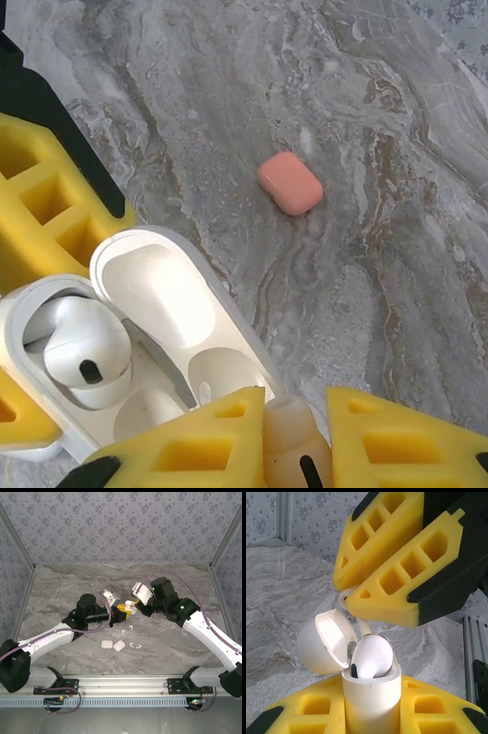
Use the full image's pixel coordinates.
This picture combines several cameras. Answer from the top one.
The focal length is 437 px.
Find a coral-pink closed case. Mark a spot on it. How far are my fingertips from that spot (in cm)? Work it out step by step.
Where the fingertips would meet: pixel (297, 407), depth ≈ 9.4 cm
Coral-pink closed case: pixel (291, 183), depth ≈ 39.2 cm
Ahead = object depth − fingertip depth = 39.2 − 9.4 = 29.8 cm
Right of the fingertips ≈ -0.3 cm
Down from the fingertips ≈ -8.9 cm
Distance = √(ahead² + right² + down²) = √(29.8² + (-0.3)² + (-8.9)²) = 31.1 cm
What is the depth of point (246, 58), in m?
0.464
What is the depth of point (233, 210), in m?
0.390
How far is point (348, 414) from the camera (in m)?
0.077
